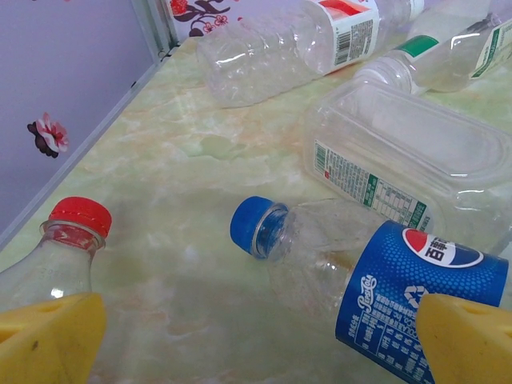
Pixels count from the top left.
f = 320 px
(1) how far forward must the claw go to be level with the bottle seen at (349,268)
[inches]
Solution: 0.7 inches
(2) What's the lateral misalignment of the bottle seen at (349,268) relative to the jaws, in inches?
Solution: Right: 1.3 inches
